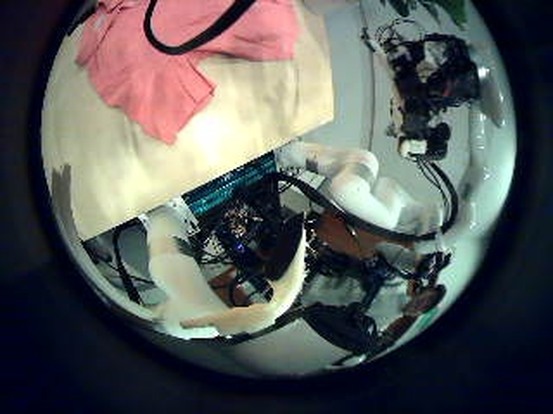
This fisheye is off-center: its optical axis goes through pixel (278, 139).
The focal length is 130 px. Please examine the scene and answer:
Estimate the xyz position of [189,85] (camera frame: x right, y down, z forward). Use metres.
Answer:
(-0.158, -0.097, 0.193)

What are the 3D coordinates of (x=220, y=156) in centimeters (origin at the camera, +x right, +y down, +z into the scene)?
(-13.5, 3.8, 28.9)

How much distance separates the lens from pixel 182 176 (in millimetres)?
231

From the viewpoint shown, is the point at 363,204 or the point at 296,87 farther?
the point at 296,87

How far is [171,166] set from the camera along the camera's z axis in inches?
8.44

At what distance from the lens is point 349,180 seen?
0.248 metres

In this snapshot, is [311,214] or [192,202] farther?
[192,202]

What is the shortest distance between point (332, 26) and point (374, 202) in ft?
3.997

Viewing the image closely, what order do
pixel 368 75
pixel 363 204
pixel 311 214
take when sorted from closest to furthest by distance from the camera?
pixel 363 204 < pixel 311 214 < pixel 368 75

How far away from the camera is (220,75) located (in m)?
0.254

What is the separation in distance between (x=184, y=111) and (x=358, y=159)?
39.6 centimetres

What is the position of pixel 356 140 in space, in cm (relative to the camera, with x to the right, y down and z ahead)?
(68.4, 0.7, 103.8)

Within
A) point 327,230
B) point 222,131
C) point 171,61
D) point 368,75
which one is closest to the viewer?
point 171,61

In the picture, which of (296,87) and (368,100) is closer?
(296,87)

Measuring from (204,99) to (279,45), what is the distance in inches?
11.16

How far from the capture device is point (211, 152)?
27.3 centimetres

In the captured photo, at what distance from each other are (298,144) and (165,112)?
0.382m

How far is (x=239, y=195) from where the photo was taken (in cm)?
39.0

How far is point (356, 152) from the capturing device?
1.031 feet

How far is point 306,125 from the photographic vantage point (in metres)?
0.510

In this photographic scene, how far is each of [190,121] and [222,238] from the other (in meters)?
0.478

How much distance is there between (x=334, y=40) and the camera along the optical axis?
0.837 meters

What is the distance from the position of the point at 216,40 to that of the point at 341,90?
102.6 centimetres
